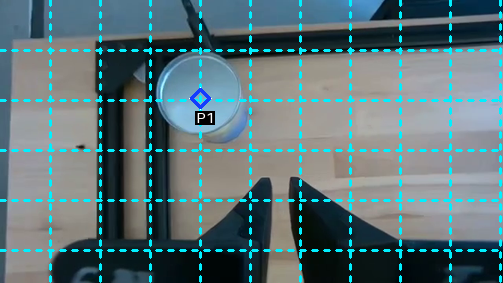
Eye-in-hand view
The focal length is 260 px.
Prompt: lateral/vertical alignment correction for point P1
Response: 2 inches left, then 1 inch up

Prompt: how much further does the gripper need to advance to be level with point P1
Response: about 4 inches

